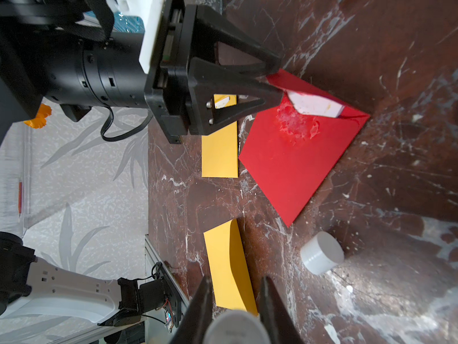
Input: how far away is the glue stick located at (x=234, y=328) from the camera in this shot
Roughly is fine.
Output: 6 centimeters.
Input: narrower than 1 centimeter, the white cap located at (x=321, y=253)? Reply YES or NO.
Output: NO
